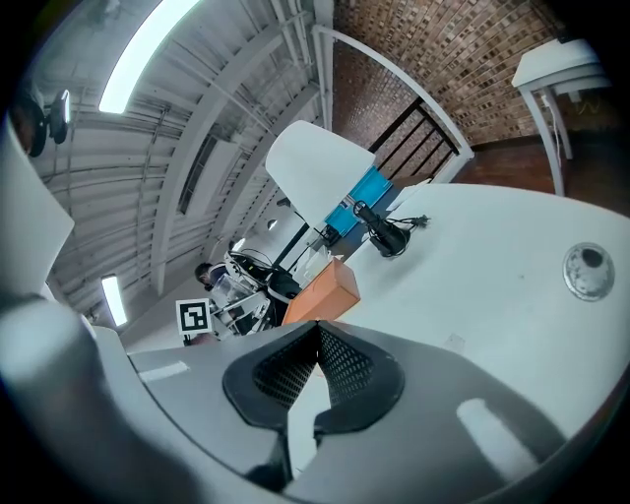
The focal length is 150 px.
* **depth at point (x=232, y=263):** 1099 mm
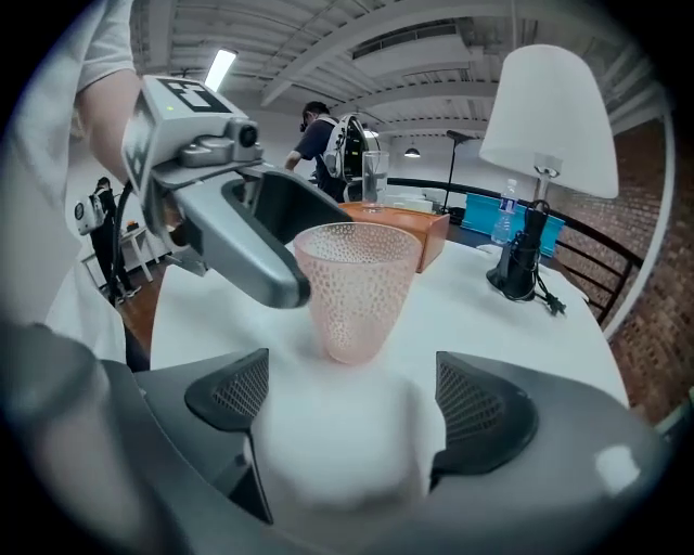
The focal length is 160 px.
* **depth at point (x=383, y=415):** 90 mm
